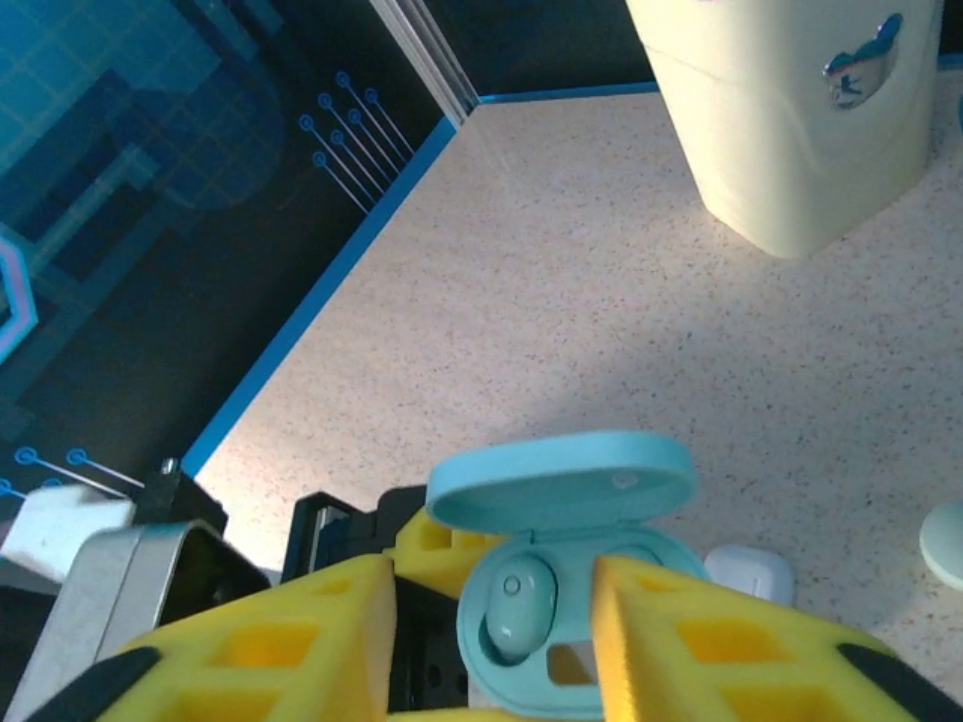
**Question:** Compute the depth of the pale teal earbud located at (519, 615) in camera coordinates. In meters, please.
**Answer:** It's 0.130m away.

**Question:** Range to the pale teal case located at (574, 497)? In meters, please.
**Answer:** I'd estimate 0.133m.

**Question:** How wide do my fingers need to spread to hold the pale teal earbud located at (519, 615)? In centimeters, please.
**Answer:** Close to 1.5cm.

